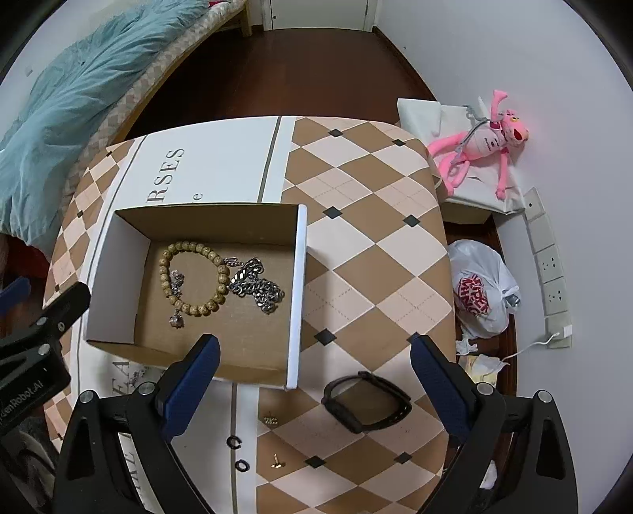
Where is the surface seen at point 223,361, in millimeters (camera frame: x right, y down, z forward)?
(-80, 82, 195)

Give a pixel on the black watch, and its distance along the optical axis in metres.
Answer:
[366,403], 0.188 metres

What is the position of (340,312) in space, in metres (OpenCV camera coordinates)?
(0.023, 0.038, 0.212)

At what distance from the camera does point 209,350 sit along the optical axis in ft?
0.318

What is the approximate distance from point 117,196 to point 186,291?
0.658ft

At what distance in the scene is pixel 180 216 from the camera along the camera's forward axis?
17.8cm

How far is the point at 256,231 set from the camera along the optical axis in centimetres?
20.3

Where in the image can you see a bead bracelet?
(190, 277)

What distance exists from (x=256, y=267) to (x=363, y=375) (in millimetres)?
134

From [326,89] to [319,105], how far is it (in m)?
0.158

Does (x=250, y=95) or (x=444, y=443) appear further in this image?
(x=250, y=95)

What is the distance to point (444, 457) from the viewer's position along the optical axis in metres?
0.167

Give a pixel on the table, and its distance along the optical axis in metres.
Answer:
(356, 245), 0.231 metres

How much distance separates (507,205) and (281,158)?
0.686m

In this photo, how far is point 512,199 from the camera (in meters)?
0.525

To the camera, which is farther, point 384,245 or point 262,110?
point 262,110

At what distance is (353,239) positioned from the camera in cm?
23.3

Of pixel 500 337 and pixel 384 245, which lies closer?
pixel 384 245

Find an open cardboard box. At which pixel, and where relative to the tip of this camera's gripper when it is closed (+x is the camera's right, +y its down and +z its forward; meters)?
(295,301), offset (-0.012, -0.018, 0.013)

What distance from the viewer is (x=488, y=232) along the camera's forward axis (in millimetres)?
683

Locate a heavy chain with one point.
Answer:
[257, 289]

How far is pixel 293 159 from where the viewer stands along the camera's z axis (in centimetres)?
26.2
